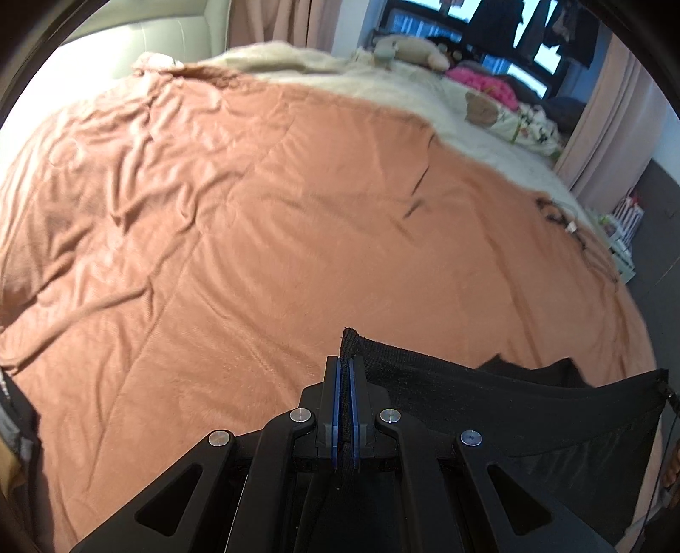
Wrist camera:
Give me the depth of the point at 358,119. In centimetres, please.
The depth is 47.1 cm.
How far is it from the point at 358,119 over to the point at 505,216 (centimetres)?
That's roughly 36.2 cm.
How far off is the point at 368,148 from the point at 236,245 (centimetres)?
Around 31.8 cm, point to point.
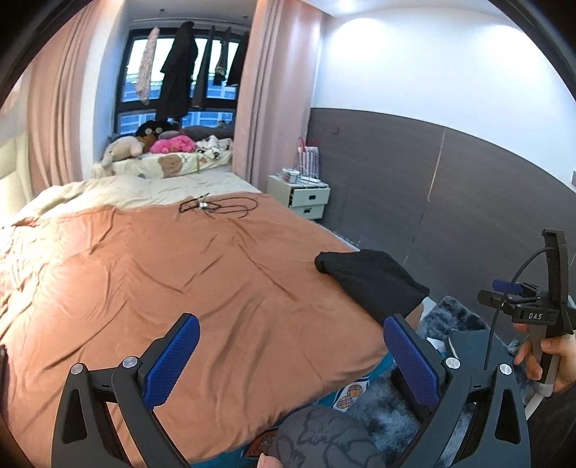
Give me the depth of the point at 393,256. In centimetres, please.
The depth is 151.0 cm.
How far is it from the point at 305,341 over to the point at 336,170 (centimetres)?
That's roughly 160.8 cm.
How far off is the point at 393,256 from the point at 421,216 (centimetres)?
Around 37.7 cm, point to point.
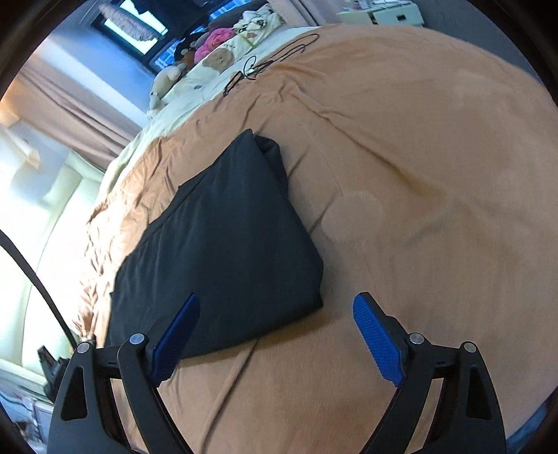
Give me the depth of the point at 150,345. In centimetres, please.
The depth is 6.7 cm.
How far is it from the point at 96,145 over to the point at 165,89 (centimetres)?
That's roughly 71.7 cm.
How far off is the point at 127,141 from the point at 405,357 (centimetres)?
Around 188.3 cm, point to point.
